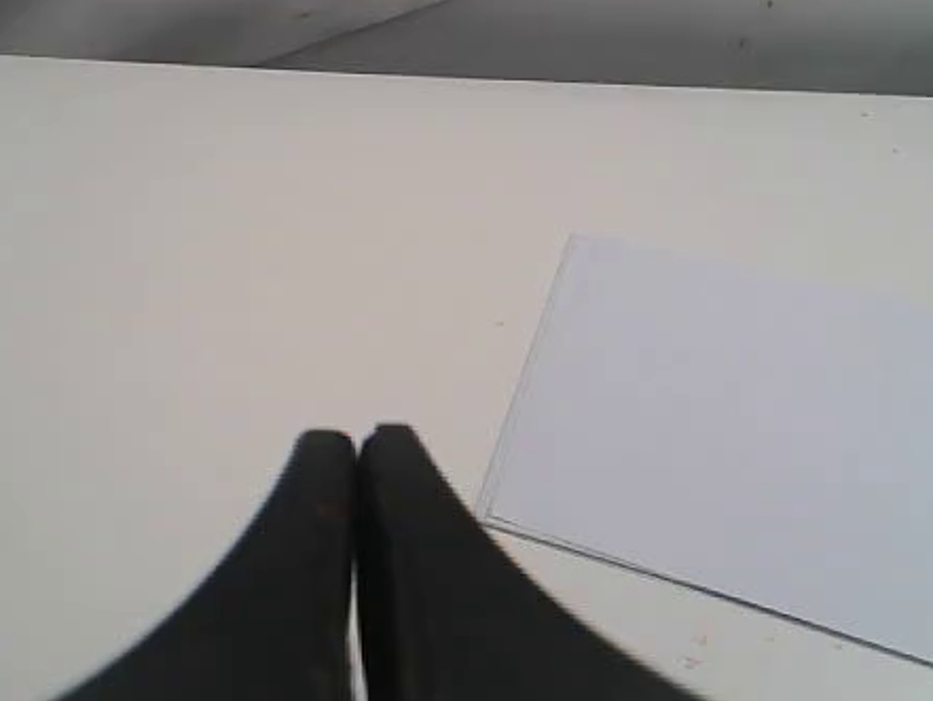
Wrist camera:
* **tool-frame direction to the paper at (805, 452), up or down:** Down
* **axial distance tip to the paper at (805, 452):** 0.265 m
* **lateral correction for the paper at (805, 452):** Right
